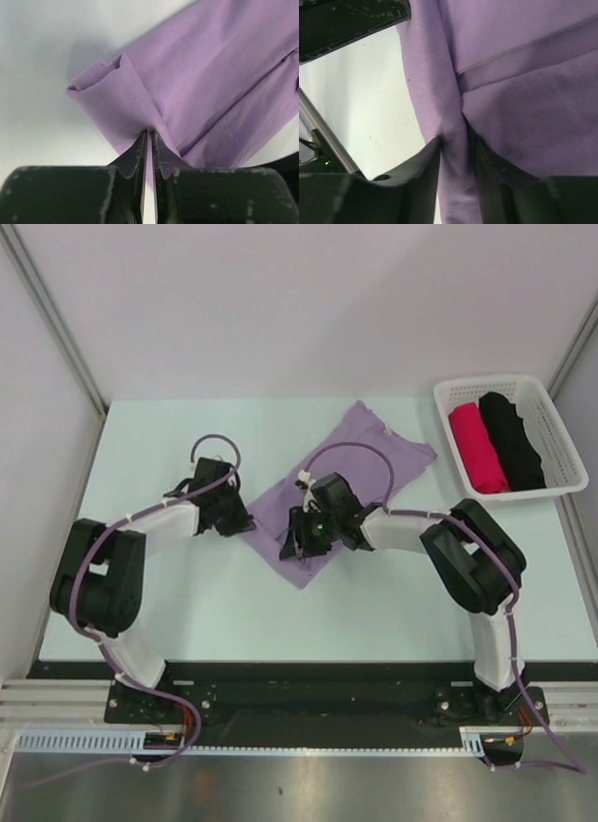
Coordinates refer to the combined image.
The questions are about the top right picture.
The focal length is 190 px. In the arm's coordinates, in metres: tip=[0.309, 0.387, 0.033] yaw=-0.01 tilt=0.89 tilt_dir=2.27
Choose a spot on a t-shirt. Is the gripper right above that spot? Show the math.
T-shirt: at (520, 74)
Where the gripper would land: (457, 141)
Gap right in the picture ≈ 0.043 m
Gap up in the picture ≈ 0.051 m
Picture right, in the arm's axes = (cos(yaw), sin(yaw)) = (cos(-0.01), sin(-0.01)) = (1.000, -0.010)
Picture up, in the arm's axes = (-sin(yaw), cos(yaw)) = (0.010, 1.000)
Move = gap right * picture right + gap up * picture up = 0.043 * (1.000, -0.010) + 0.051 * (0.010, 1.000) = (0.044, 0.051) m
Target = tip + move = (0.309, 0.387) + (0.044, 0.051) = (0.353, 0.438) m
Distance to move = sqrt(0.044^2 + 0.051^2) = 0.067 m
Lined up (within 0.02 m)? 0.067 >= 0.02, so no
